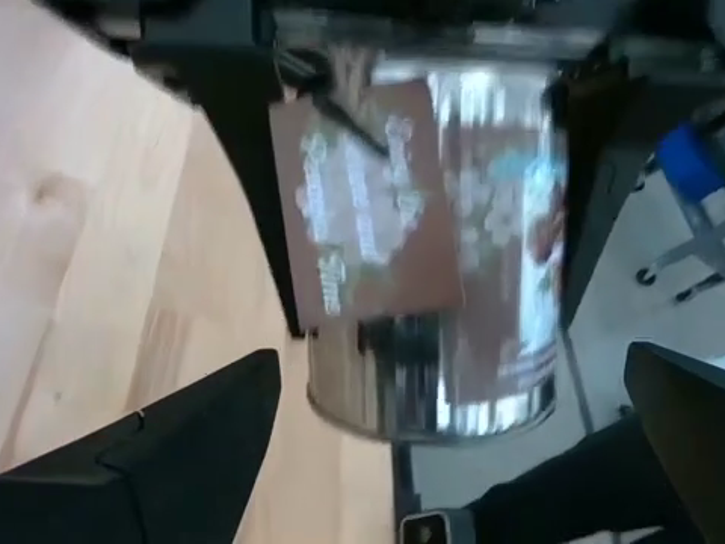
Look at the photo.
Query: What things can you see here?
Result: A metal can with a printed label and tag, black gripper parts, a wooden surface, a pale floor, part of a wheeled seat with some blue on it, and a watch by a dark sleeve.
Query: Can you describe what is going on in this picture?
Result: A shiny metal can with a brownish-pink label is between the dark fingers of a gripper, near the edge of a light wooden surface. Below and to the right there is a pale floor with part of a wheeled chair or stool, and someone's dark sleeve and watch show at the bottom. The picture is somewhat blurry.
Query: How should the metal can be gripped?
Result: Firmly around its sides, without denting it.
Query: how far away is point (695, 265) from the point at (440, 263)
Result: ~4297 mm
